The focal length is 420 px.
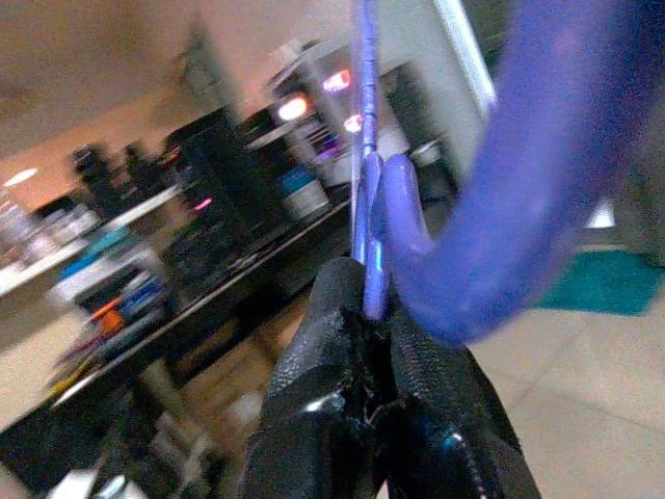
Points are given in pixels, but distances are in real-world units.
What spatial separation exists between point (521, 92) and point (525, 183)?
12 millimetres

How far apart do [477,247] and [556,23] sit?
3.3cm

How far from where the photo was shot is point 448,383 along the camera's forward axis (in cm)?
6.3

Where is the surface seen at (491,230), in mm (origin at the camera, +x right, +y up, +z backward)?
(20, 2, -53)

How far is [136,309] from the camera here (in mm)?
1233

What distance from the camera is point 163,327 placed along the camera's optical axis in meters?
1.000

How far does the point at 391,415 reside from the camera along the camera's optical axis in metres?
0.063

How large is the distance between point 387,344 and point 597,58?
1.93 inches

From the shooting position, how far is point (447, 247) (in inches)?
2.37

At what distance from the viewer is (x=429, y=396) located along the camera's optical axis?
0.204ft

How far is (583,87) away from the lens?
1.80 inches

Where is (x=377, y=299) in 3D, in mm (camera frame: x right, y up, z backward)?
(9, -11, -84)

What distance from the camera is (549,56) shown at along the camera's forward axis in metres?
0.047

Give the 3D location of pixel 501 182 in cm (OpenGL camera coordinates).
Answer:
(2.2, 0.8, -5.4)

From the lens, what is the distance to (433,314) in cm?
6.2
